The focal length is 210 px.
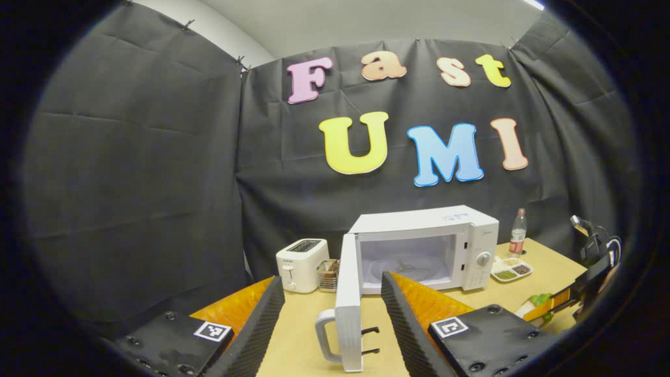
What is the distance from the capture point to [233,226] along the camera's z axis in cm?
96.4

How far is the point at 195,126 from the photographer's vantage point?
801 millimetres

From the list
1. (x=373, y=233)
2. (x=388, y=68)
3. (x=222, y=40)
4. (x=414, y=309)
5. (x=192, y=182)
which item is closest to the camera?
(x=414, y=309)

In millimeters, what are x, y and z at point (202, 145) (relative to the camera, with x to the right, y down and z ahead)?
(-643, -235, 842)

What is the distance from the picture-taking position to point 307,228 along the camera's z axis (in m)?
1.02

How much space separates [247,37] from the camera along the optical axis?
1767 mm

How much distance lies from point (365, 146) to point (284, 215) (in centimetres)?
57.2

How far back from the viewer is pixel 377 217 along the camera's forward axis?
740mm

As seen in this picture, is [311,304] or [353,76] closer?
[311,304]

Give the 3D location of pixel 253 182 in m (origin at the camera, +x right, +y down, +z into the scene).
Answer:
(-0.431, -0.034, 1.044)

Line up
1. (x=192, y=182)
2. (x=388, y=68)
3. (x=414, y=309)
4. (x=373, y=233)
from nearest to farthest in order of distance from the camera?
(x=414, y=309) → (x=373, y=233) → (x=192, y=182) → (x=388, y=68)

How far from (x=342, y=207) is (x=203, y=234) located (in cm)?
67.8

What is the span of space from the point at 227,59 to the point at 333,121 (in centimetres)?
92.6

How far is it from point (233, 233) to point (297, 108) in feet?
2.78

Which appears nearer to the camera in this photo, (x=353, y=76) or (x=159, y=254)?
(x=159, y=254)

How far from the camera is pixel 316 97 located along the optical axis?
1062 mm

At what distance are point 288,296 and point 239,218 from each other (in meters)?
0.57

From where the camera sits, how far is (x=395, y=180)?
37.05 inches

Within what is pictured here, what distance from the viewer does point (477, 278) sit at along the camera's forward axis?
45.9 cm

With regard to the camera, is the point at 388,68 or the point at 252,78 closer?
the point at 388,68

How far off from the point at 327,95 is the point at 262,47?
7.011 ft

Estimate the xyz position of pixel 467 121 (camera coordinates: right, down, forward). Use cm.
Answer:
(68.2, -38.4, 84.8)

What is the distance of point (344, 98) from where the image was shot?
1.02 meters
